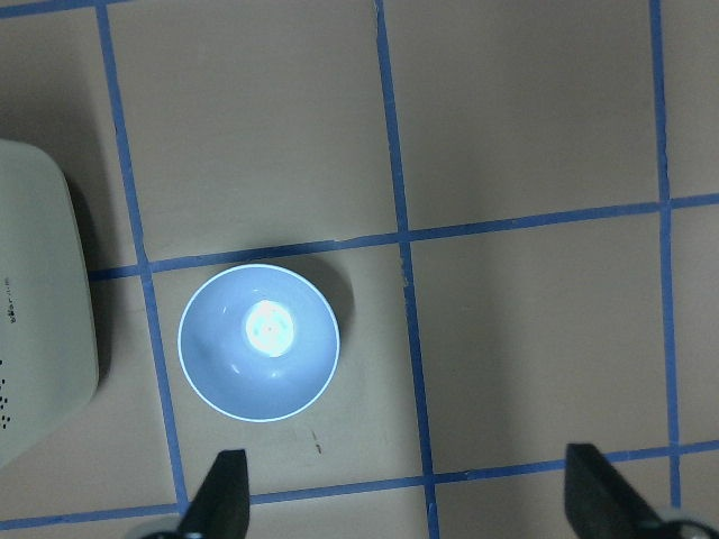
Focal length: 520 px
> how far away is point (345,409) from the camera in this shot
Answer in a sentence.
The distance between the lens and point (345,409) is 49.6 cm.
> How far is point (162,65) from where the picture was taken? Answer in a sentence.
In camera coordinates, point (162,65) has a depth of 45.4 cm.
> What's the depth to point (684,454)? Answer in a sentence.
Point (684,454) has a depth from the camera of 50.1 cm.
